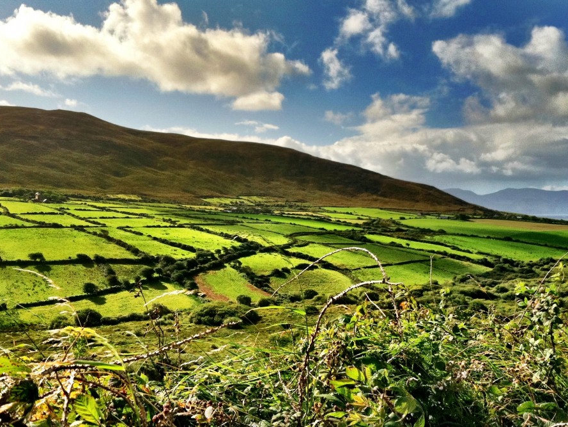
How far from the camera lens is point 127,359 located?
2.23 meters

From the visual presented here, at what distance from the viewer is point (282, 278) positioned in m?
52.2

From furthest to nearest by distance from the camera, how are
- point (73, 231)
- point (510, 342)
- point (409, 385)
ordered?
point (73, 231), point (510, 342), point (409, 385)

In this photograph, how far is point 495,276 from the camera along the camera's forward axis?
158 feet

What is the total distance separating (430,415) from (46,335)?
2.77m

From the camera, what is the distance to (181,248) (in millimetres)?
58357

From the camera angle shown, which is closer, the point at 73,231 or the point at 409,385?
the point at 409,385

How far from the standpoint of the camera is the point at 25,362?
2.28m

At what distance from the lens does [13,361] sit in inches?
81.5

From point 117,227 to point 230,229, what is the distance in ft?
74.4

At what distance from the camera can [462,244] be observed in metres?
73.8

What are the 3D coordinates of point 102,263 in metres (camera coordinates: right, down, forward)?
(-24.81, 6.86, 48.11)

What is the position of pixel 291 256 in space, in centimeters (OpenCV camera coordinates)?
(121, 677, 5524)

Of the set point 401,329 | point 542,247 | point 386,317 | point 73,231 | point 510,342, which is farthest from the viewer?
point 542,247

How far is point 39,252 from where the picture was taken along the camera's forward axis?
47.1 meters

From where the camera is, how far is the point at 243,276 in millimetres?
48967

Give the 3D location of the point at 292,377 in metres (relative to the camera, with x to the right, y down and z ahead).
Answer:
(0.06, 1.25, 2.69)

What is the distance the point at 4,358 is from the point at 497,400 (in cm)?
301

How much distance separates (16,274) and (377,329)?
50387 millimetres

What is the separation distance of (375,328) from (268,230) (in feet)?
239

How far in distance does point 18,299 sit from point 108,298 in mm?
8114

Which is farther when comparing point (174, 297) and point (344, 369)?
point (174, 297)

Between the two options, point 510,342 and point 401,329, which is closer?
point 401,329
